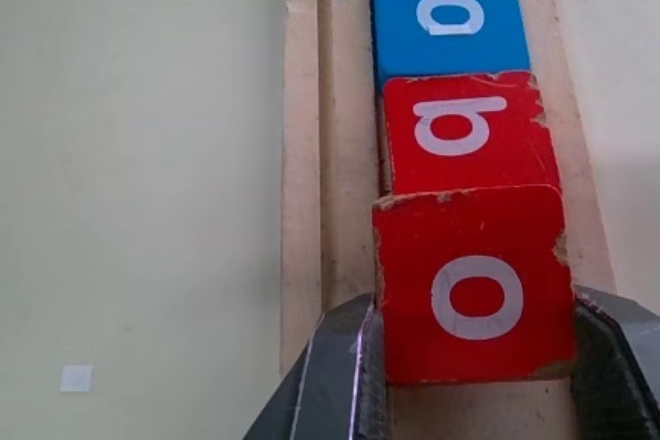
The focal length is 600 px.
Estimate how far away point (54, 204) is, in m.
0.116
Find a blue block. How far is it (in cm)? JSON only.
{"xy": [465, 32], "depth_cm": 12.1}
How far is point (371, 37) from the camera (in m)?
0.127
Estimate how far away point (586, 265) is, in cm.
11.1
